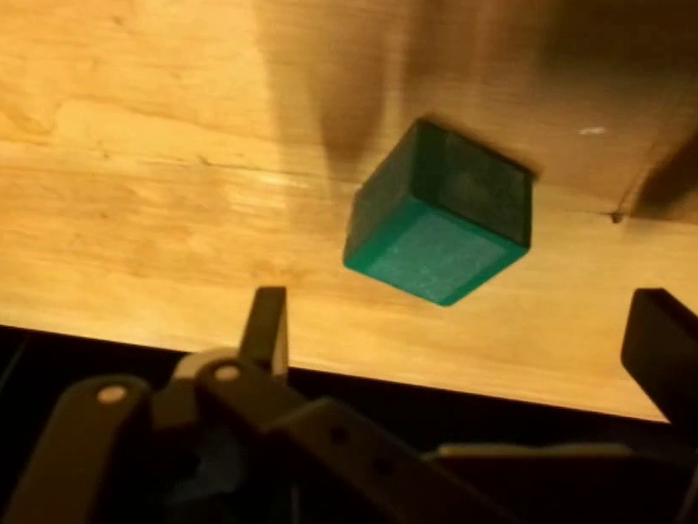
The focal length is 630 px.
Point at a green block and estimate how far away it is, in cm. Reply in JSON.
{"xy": [437, 218], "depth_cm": 15.6}
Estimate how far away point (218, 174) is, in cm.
20.1
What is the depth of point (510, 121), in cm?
16.5
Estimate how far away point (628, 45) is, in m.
0.141
